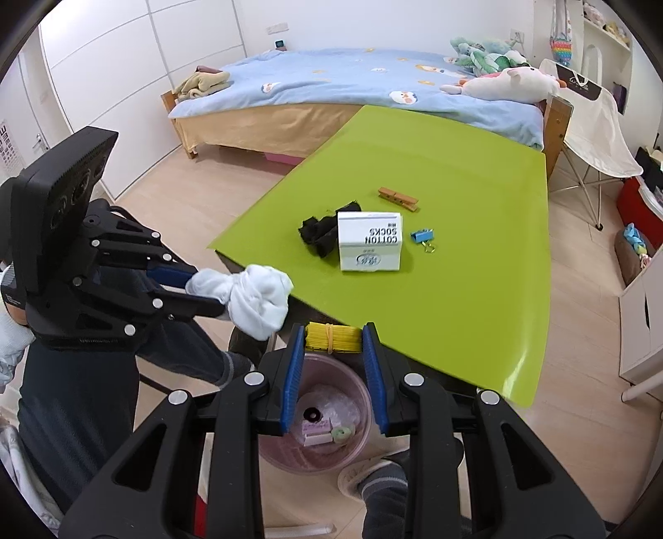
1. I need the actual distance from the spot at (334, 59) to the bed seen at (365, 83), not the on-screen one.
~882 mm
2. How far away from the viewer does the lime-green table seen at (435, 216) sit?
~324 mm
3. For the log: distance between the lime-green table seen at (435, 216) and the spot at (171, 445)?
~354 mm
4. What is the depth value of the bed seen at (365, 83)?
~658 mm
